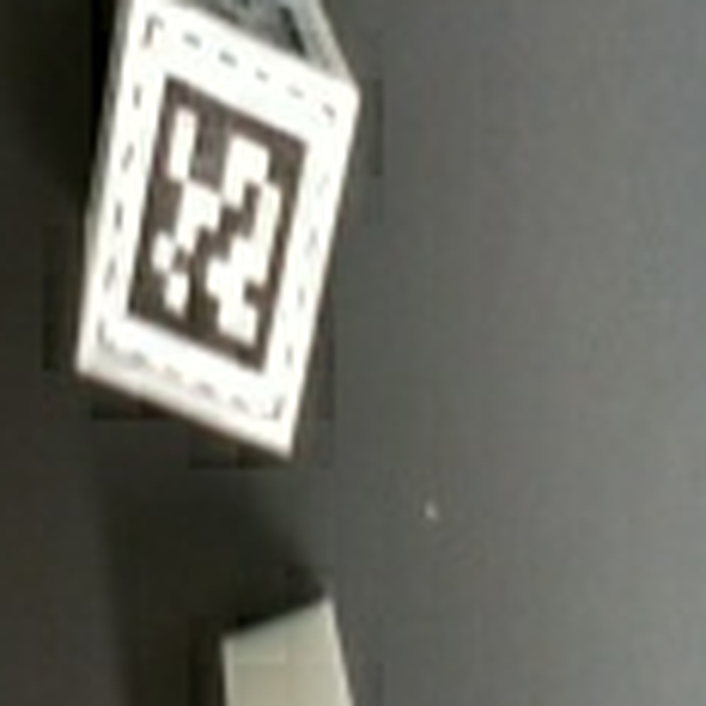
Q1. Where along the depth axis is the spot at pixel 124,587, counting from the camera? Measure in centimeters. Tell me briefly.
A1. Depth: 16.9 centimetres.

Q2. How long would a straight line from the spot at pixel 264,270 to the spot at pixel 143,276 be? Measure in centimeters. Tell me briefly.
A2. approx 1.6 centimetres

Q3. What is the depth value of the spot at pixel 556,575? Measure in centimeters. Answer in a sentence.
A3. It's 18.7 centimetres away.

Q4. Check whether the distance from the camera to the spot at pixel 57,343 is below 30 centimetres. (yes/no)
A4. yes

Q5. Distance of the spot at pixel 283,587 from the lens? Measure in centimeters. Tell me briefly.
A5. 17.5 centimetres from the camera.

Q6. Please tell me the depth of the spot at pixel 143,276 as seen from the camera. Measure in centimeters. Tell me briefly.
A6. 12.5 centimetres, roughly.

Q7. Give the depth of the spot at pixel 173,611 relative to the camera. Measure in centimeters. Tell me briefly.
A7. Somewhere near 17.2 centimetres.

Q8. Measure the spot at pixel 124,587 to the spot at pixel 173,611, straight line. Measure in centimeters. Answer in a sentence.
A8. They're about 0.9 centimetres apart.

